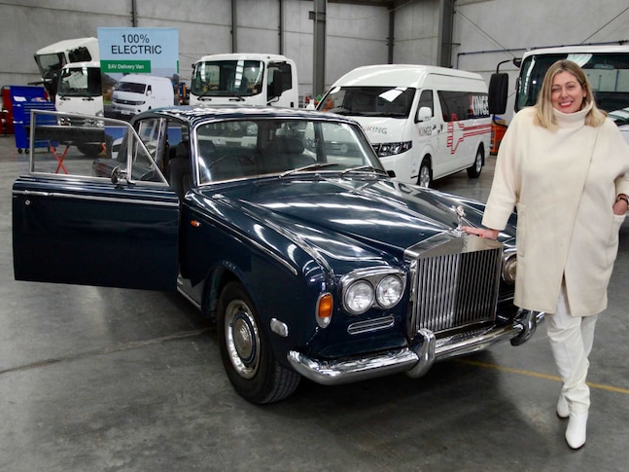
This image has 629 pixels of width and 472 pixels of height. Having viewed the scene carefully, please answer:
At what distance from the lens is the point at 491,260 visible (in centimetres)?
295

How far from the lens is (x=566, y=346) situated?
262 centimetres

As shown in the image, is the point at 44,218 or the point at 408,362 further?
the point at 44,218

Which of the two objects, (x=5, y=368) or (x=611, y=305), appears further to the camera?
(x=611, y=305)

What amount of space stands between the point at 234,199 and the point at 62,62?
16.6 m

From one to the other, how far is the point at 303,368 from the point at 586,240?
4.62 ft

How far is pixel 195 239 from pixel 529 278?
1.98 metres

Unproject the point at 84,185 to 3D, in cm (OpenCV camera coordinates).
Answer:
(-145, -32, 362)

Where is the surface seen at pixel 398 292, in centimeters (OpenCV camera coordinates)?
(40, 27, 260)

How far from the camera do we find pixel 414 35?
24.6m

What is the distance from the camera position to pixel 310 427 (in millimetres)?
2848

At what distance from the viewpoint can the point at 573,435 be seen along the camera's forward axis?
8.68 feet

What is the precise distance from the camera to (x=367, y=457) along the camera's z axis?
259cm

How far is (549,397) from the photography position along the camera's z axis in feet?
10.3

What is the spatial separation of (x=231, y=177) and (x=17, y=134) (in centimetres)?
1437

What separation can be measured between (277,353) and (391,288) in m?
0.63

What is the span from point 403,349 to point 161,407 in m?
1.37

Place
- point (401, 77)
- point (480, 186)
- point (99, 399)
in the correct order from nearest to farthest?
point (99, 399) < point (401, 77) < point (480, 186)

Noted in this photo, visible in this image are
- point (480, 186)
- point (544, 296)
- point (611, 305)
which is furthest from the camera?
point (480, 186)

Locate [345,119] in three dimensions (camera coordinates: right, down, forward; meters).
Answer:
(0.25, -0.93, 4.43)

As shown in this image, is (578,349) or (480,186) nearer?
(578,349)

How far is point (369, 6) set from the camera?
83.4ft

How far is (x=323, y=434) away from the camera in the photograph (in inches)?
110
